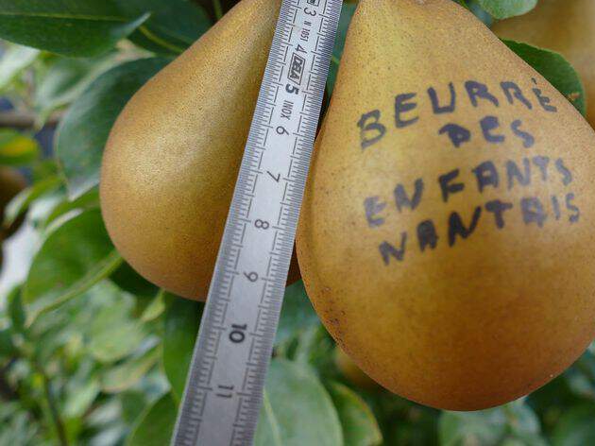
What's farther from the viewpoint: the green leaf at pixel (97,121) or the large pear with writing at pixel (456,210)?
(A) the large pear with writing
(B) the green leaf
B

